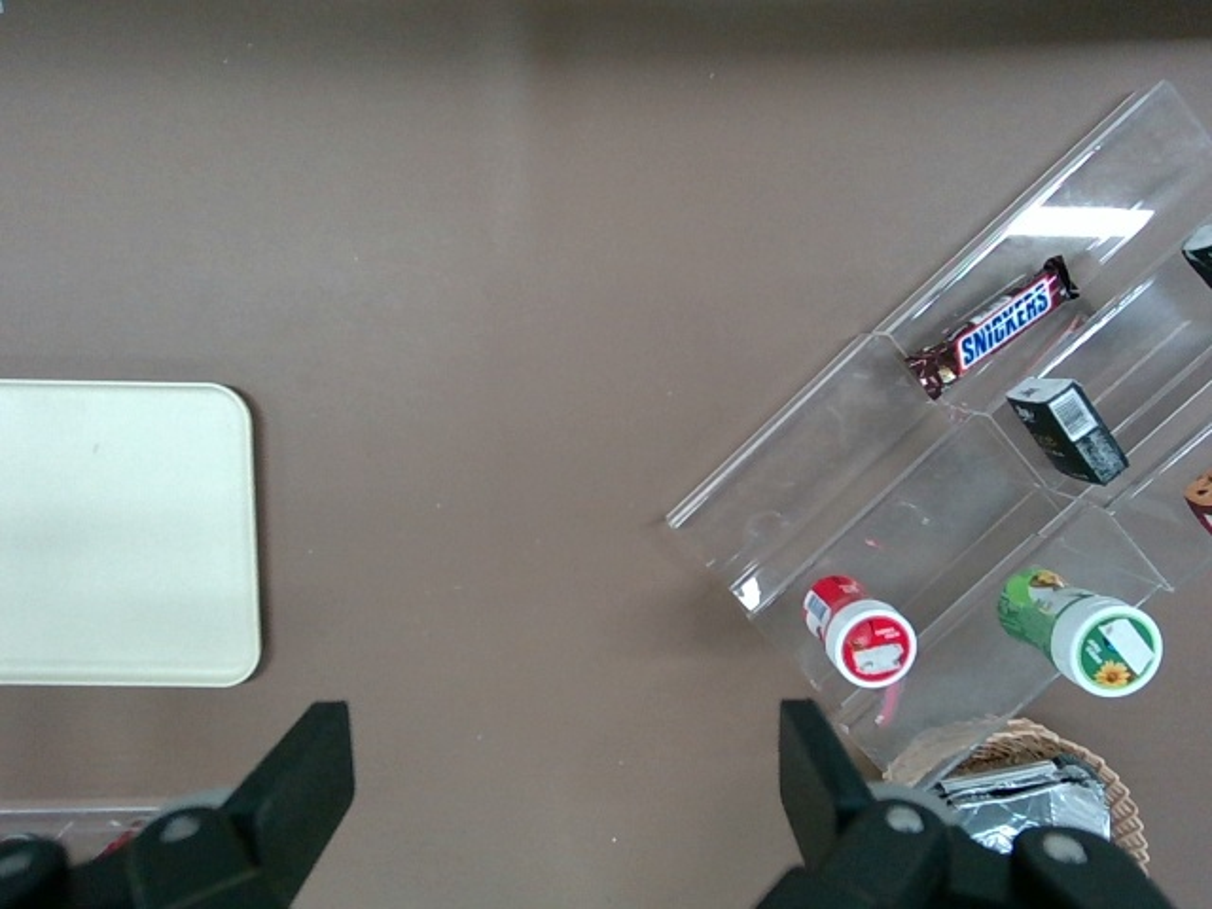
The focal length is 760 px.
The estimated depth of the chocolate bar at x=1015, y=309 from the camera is 55.7 cm.
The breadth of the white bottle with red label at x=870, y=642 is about 4.6 cm.
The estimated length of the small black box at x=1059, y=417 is 8.1 cm.
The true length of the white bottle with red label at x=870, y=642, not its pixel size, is 7.4 cm.
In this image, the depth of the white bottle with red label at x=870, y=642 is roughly 45.0 cm.
